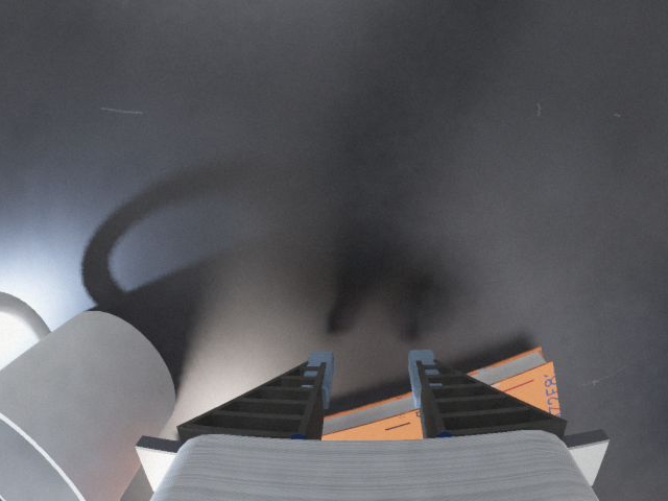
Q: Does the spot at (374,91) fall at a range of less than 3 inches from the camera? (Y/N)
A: N
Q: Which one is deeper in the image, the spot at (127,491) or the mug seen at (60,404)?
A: spot at (127,491)
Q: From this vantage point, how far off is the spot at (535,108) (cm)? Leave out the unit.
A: 13.7
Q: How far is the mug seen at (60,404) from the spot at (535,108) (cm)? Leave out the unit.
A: 20.9
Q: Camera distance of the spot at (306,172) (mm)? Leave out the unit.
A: 152
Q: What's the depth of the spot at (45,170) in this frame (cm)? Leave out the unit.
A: 16.0
